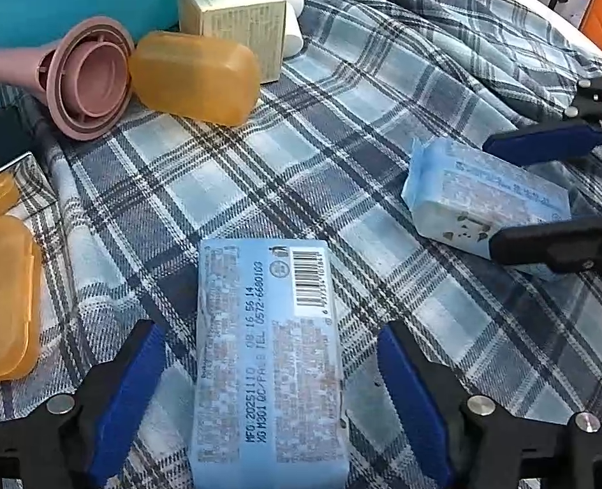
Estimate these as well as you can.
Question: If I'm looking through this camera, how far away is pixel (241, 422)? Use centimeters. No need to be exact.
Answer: I'd estimate 9 centimeters.

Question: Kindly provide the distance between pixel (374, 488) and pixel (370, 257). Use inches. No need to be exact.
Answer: Roughly 3 inches.

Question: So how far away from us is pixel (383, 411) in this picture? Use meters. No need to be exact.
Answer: 0.12 meters.

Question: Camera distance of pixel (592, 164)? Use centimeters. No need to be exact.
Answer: Depth: 20 centimeters.

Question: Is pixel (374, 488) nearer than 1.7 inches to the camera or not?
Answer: no

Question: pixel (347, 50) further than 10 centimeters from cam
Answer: yes

